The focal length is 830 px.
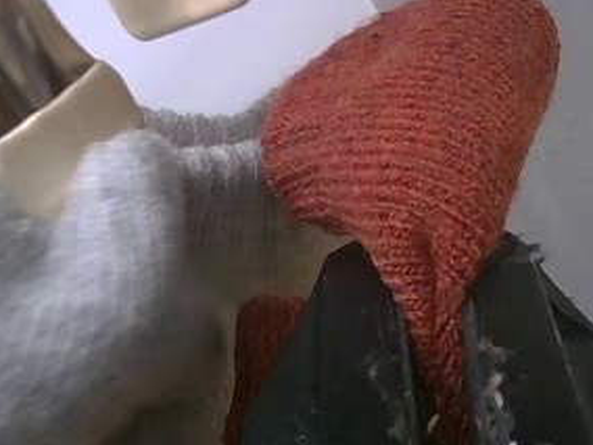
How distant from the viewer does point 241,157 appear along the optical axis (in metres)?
0.10

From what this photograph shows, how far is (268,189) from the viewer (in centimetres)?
9.6

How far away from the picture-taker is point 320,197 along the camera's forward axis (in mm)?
86

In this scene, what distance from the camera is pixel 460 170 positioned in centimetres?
7.8

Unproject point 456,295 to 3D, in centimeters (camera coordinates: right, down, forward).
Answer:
(1.5, 0.7, 7.4)

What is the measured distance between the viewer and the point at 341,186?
0.273 feet

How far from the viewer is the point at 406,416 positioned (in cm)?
6.4

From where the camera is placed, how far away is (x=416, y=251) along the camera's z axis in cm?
7.6

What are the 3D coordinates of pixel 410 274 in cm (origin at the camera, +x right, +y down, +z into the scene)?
(1.1, 0.5, 7.6)

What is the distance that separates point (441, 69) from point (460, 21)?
0.01 meters

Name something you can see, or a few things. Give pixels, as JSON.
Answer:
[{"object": "light grey sock", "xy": [26, 341]}]

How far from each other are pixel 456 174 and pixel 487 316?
0.01 metres

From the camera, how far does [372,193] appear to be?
8.0 centimetres
